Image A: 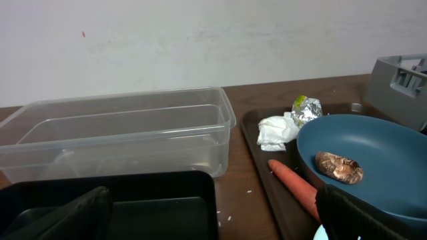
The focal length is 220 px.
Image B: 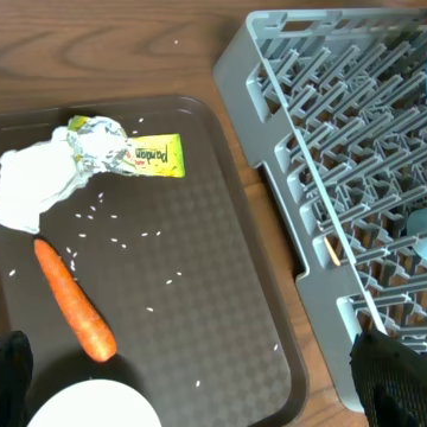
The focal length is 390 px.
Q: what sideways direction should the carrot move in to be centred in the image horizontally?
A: right
